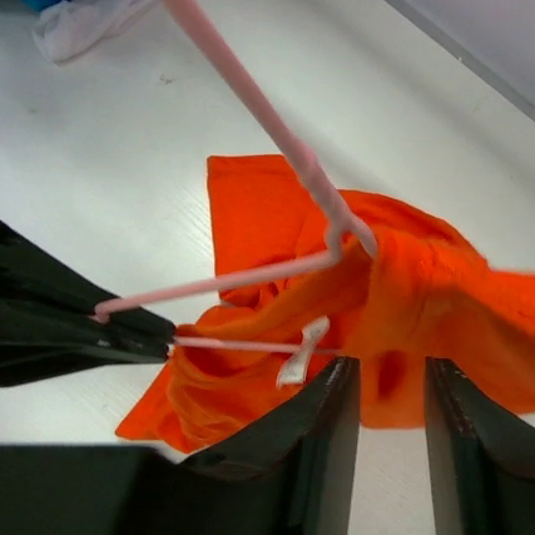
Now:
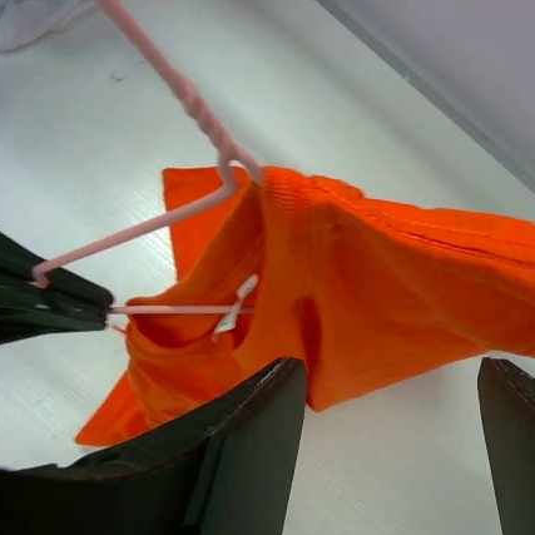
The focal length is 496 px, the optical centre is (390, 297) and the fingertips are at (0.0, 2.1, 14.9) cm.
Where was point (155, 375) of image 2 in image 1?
[199, 397]
